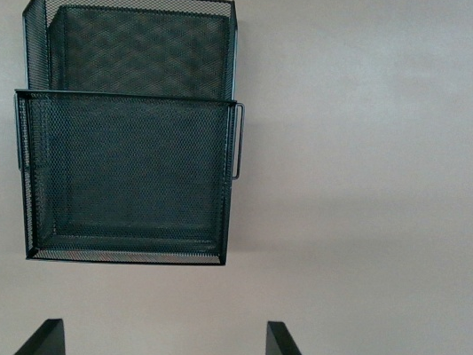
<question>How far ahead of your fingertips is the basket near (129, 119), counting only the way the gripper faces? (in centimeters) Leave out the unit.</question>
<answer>34.4</answer>
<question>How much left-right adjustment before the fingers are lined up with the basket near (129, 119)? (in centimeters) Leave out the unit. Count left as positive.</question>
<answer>7.4</answer>
